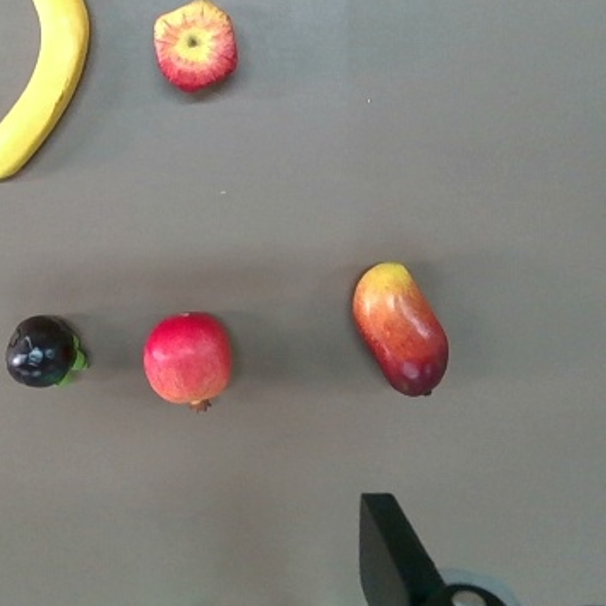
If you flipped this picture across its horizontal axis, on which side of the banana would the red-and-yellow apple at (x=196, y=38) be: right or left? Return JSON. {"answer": "right"}
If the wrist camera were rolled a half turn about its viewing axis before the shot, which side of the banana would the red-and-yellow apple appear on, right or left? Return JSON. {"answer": "left"}
